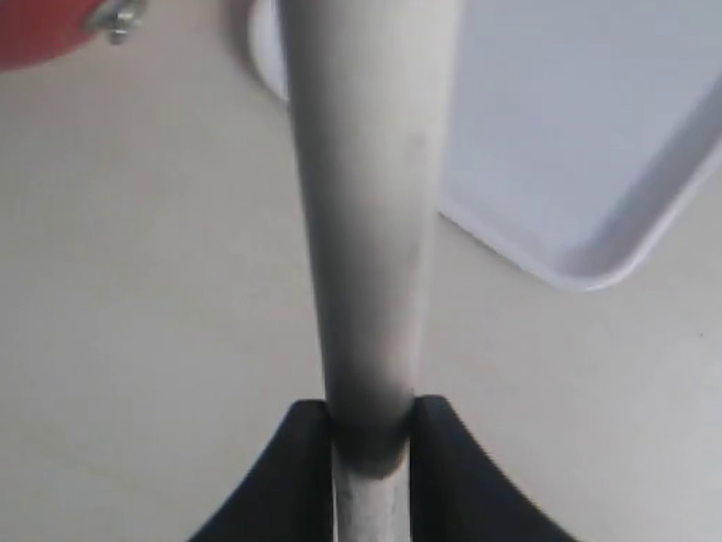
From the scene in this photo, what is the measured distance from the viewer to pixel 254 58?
0.283 metres

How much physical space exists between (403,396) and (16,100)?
0.238 meters

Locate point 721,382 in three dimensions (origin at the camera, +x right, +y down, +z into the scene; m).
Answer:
(0.166, 0.051, 0.327)

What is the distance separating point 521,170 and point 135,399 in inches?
7.67

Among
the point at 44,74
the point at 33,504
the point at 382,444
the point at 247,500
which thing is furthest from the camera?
the point at 33,504

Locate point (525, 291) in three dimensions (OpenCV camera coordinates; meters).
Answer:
(0.073, 0.009, 0.312)

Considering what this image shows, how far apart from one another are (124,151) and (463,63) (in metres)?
0.145

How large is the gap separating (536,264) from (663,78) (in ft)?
0.313

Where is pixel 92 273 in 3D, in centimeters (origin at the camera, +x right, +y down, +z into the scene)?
(-11.3, 0.1, 29.5)

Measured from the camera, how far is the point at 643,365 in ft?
1.058

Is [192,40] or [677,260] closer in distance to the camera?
[192,40]

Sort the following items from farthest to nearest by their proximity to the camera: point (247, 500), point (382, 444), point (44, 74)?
1. point (44, 74)
2. point (382, 444)
3. point (247, 500)

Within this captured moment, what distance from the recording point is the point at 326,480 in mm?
103

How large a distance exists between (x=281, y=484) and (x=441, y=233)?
0.224 m

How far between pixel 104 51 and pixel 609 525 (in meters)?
0.308

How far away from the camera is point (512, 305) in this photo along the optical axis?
1.026 feet

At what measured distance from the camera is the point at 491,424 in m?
0.323

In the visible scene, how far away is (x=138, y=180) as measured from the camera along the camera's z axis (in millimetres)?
289

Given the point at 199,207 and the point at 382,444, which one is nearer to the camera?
the point at 382,444

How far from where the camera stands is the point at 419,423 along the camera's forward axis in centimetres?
10.6

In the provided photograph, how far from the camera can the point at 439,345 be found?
0.313m

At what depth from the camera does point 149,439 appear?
311mm

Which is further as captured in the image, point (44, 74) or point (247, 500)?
point (44, 74)
